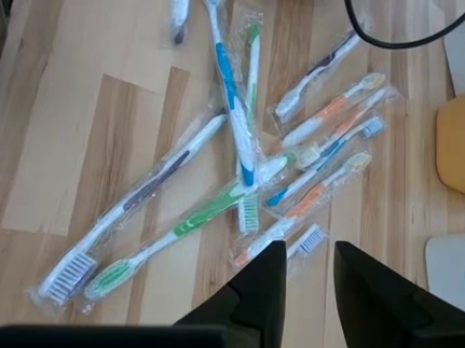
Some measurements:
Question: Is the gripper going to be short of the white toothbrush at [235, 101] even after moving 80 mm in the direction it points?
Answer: Yep.

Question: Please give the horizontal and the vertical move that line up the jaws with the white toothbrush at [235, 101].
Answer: 43 mm to the left, 28 mm up.

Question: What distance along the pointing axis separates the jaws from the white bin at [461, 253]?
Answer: 251 mm.

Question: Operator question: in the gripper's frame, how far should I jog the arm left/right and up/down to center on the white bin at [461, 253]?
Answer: 197 mm to the right, 145 mm down.

